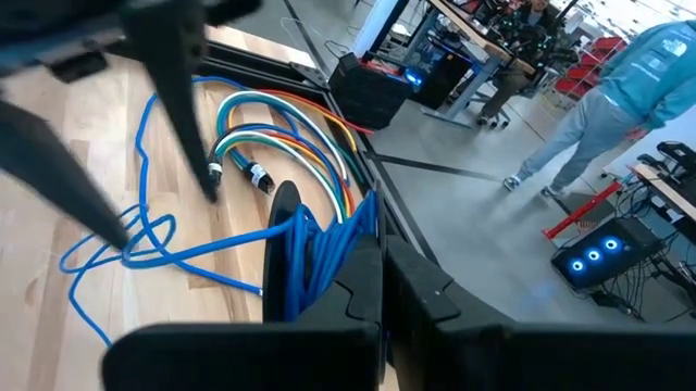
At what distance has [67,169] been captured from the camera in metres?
0.127

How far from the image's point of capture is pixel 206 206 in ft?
1.099

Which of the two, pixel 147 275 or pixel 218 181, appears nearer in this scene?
pixel 147 275

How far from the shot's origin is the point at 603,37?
447.9 cm

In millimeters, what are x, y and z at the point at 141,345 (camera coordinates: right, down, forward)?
(-20, 15, 34)

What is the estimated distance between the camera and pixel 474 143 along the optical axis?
3136 millimetres

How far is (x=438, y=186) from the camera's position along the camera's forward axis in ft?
7.498

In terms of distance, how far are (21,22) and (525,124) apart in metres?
4.989

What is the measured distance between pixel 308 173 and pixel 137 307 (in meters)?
0.246

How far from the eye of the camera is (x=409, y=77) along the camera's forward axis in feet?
9.846

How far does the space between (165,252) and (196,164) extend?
169 mm

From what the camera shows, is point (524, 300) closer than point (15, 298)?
No

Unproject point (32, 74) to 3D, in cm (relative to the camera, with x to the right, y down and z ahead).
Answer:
(-31.0, -11.6, 34.1)

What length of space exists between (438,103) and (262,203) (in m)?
3.072

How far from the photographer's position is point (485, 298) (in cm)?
173.9

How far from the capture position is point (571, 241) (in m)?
2.595

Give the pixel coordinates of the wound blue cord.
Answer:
[346,230]

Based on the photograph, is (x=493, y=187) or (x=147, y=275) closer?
(x=147, y=275)
